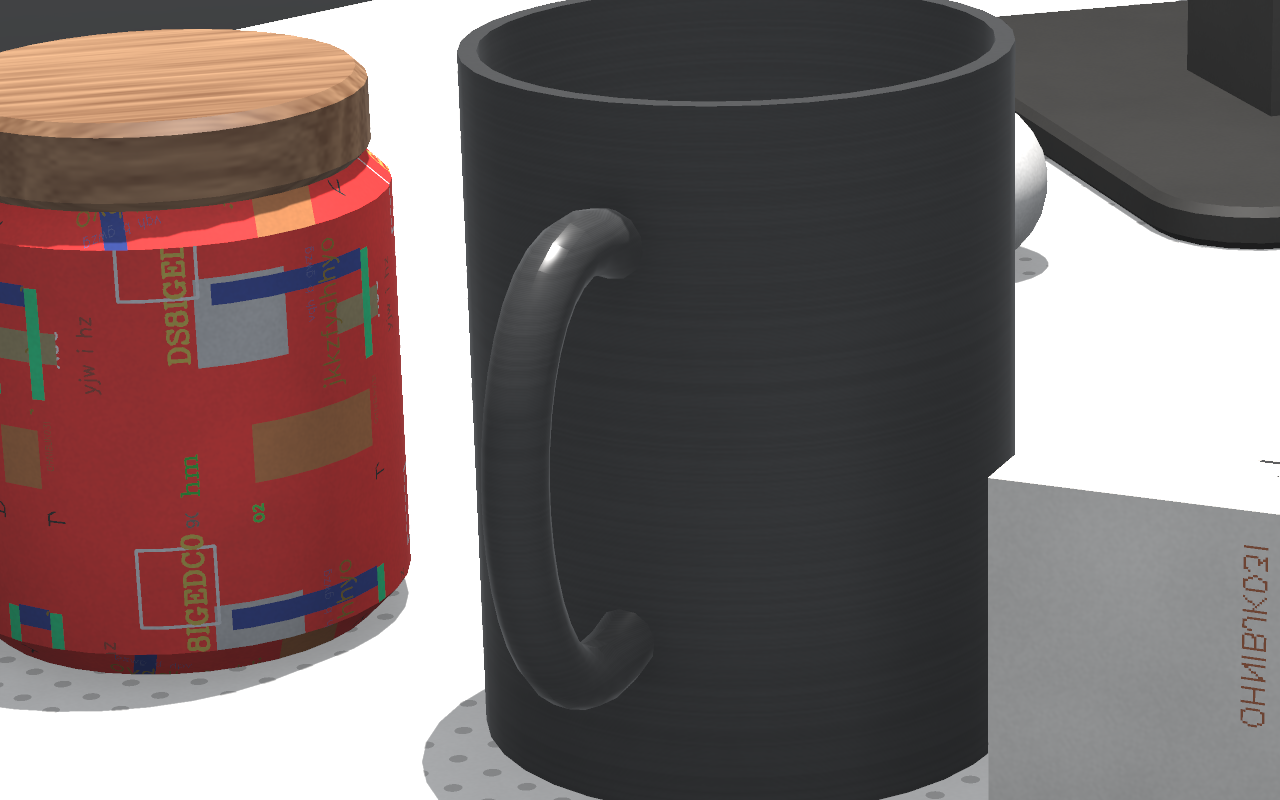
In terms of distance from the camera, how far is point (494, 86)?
58.0 centimetres

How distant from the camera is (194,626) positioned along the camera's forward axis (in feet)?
2.127

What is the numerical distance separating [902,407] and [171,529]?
134mm

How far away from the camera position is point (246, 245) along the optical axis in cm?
63.2

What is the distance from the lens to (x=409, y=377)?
2.668 ft

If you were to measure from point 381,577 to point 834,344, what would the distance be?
0.418 ft

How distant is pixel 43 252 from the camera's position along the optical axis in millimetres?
630

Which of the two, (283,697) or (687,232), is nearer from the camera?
(687,232)

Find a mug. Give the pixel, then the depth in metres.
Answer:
[738,388], 0.573 metres

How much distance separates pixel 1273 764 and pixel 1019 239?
1.199 feet

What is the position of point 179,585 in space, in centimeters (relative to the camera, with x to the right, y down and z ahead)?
(-7.7, 3.1, 64.6)

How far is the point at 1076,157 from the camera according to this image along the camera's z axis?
37.30 inches

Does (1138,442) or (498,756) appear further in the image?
(498,756)

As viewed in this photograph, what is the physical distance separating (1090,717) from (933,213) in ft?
0.297

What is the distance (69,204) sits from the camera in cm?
63.0

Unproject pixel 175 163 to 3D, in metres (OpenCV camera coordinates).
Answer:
(-0.075, -0.038, 0.627)

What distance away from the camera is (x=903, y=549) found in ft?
1.929

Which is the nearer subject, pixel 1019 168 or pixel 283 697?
pixel 283 697
